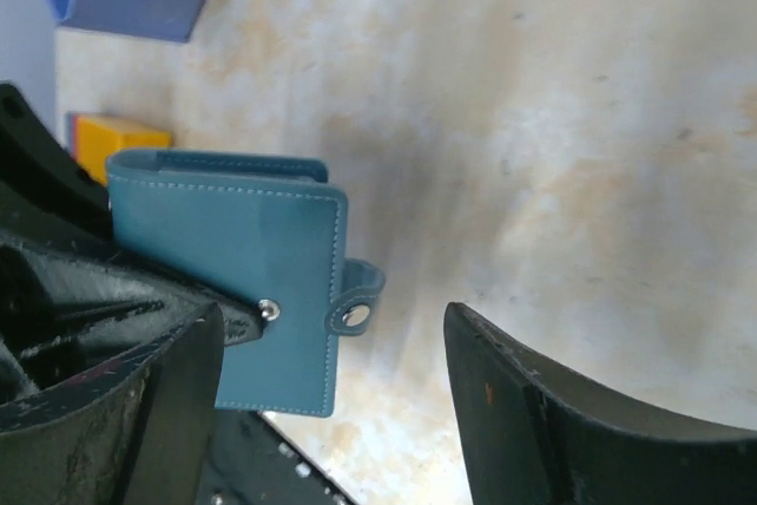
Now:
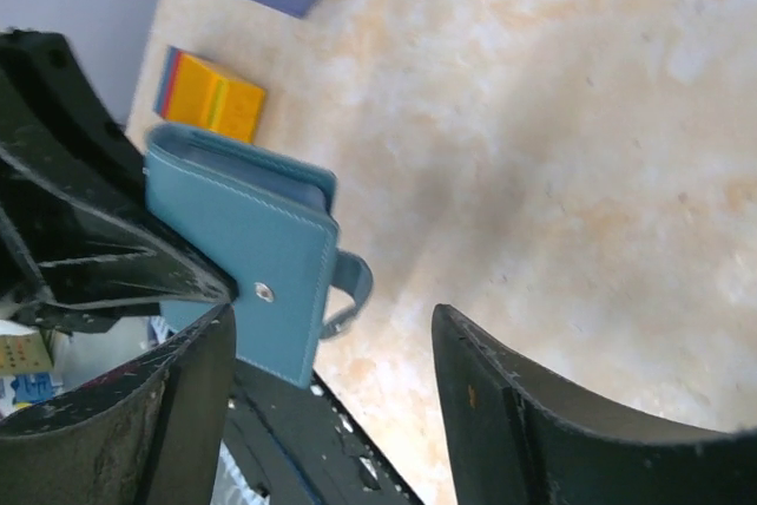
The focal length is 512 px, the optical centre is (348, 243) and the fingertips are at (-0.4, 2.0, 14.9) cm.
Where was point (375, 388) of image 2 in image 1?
[365, 458]
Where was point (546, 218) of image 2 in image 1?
[511, 206]
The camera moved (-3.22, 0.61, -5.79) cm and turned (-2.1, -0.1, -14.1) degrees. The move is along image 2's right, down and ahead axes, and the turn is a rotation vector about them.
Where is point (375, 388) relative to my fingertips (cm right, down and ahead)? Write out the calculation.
In image 1: (365, 458)
Lens distortion: small
Corrected for the turn = (365, 458) rotated by (2.1, 0.1, 14.1) degrees = (316, 434)
Disparity in x = 316 - 375 = -59 px
Pixels from centre = 316 - 348 = -32 px
Depth = (focal length · move right - pixels from centre · move ahead) / disparity = (512 · (-3.22) - (-32) · (-5.79)) / (-59) = (-1648.64 - 185.28) / (-59) = -1833.92 / (-59) = 31.1 cm
Right of the camera = (x - centre x) · depth / focal length = (375 - 348) · 31.1 / 512 = 1.6 cm
Down from the camera = (y - centre y) · depth / focal length = (388 - 243) · 31.1 / 512 = 8.8 cm
Offset = (right, down, depth) - fingertips = (1.6, 8.8, 31.1) - (-0.4, 2.0, 14.9) = (2.0, 6.8, 16.2) cm
Would the fingertips close on that exact spot? no
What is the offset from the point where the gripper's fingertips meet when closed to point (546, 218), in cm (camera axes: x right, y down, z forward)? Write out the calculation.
In image 1: (511, 206)
Lens distortion: small
Corrected for the turn = (511, 206) rotated by (2.1, 0.1, 14.1) degrees = (519, 228)
Disparity in x = 519 - 546 = -27 px
Pixels from centre = 519 - 348 = 171 px
Depth = (focal length · move right - pixels from centre · move ahead) / disparity = (512 · (-3.22) - 171 · (-5.79)) / (-27) = (-1648.64 - (-990.09)) / (-27) = -658.55 / (-27) = 24.4 cm
Right of the camera = (x - centre x) · depth / focal length = (546 - 348) · 24.4 / 512 = 9.4 cm
Down from the camera = (y - centre y) · depth / focal length = (218 - 243) · 24.4 / 512 = -1.2 cm
Offset = (right, down, depth) - fingertips = (9.4, -1.2, 24.4) - (-0.4, 2.0, 14.9) = (9.8, -3.2, 9.5) cm
Would the fingertips close on that exact spot? no
